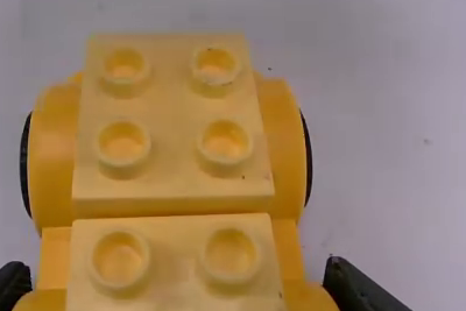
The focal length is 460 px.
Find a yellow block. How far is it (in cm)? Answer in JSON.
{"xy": [176, 309], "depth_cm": 6.4}
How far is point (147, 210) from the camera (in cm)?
7.2
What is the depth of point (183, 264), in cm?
6.8
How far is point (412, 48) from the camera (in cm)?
14.9
